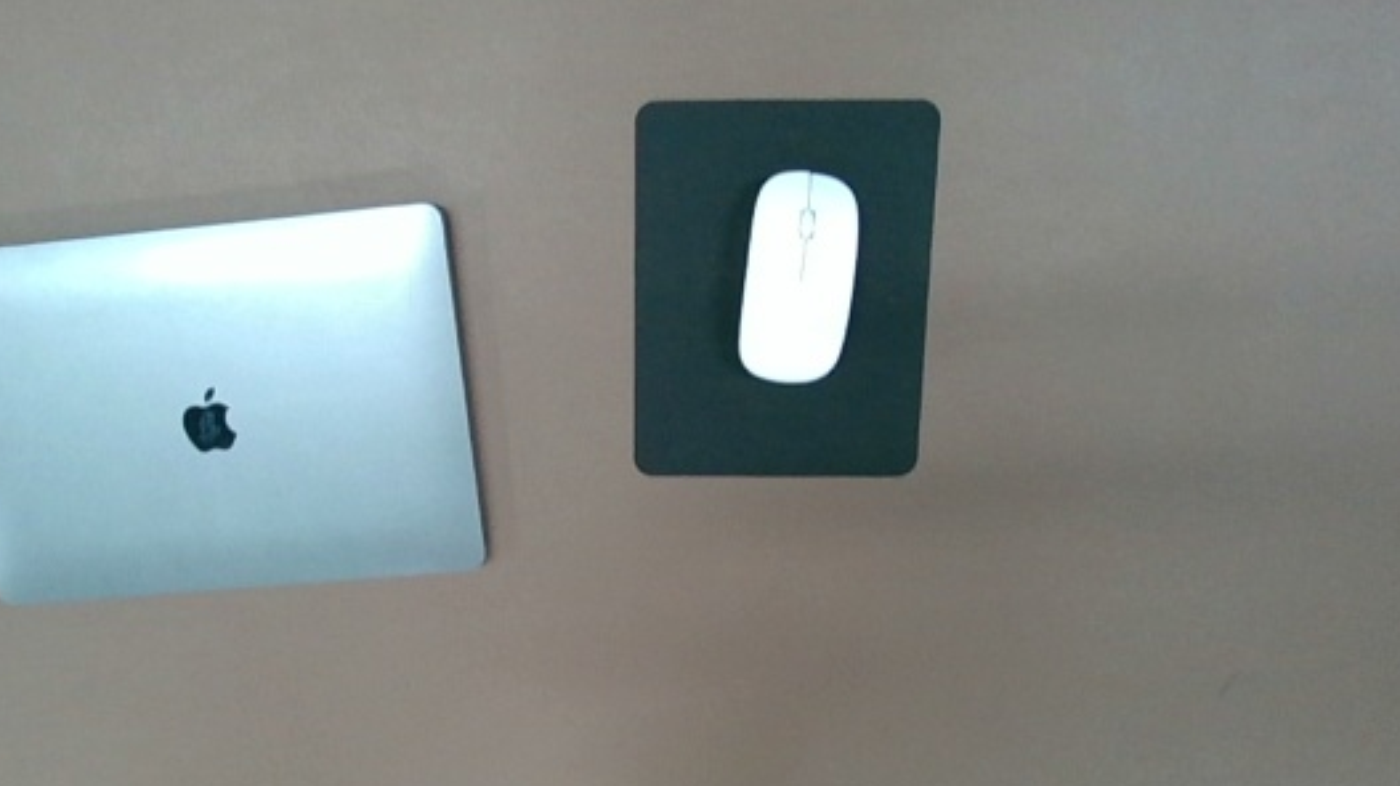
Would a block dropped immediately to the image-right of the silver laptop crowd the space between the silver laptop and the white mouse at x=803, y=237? yes
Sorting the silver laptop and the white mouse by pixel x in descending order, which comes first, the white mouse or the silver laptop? the white mouse
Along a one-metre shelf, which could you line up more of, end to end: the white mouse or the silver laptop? the white mouse
